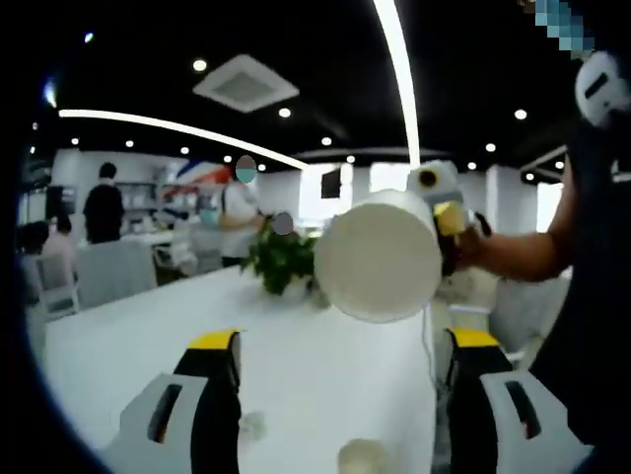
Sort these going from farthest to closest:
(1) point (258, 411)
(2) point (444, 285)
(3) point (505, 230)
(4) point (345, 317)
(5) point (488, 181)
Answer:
(5) point (488, 181), (3) point (505, 230), (2) point (444, 285), (4) point (345, 317), (1) point (258, 411)

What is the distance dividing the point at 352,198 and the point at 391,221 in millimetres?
5687

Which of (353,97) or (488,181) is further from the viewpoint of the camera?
(488,181)

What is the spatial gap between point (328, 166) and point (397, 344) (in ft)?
18.698

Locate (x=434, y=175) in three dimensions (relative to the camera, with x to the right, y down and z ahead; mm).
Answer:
(126, -86, 239)

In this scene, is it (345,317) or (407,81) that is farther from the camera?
(407,81)

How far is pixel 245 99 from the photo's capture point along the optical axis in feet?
6.224

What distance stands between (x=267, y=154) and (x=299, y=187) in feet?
5.863

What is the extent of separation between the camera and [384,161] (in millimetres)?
5209

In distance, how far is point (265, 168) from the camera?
21.142 feet

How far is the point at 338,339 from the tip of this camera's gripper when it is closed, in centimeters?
53.9

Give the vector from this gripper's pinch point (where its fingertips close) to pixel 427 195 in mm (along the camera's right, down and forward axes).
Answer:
(116, -110, 116)

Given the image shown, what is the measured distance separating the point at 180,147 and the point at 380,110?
4678 millimetres

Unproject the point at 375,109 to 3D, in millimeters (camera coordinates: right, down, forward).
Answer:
(629, -2159, 2866)

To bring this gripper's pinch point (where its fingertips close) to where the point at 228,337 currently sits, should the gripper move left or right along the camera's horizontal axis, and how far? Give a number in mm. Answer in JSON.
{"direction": "left", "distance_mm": 56}

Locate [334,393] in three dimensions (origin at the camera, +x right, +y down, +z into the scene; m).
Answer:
(-0.003, 0.331, 0.376)

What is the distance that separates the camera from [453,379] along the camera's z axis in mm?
65

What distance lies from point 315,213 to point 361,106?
3.544m

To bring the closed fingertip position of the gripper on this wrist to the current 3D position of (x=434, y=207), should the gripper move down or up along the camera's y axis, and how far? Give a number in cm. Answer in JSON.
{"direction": "up", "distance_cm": 9.4}

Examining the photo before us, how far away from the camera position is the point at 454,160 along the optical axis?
4.398m

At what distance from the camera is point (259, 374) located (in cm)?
40.8

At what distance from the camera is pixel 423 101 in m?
2.348

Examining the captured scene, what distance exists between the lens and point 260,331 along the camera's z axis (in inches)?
23.77

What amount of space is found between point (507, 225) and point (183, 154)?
25.773ft

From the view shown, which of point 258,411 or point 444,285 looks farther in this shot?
point 444,285

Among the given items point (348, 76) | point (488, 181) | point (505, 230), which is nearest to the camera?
point (348, 76)

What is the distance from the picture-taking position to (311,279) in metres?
0.868
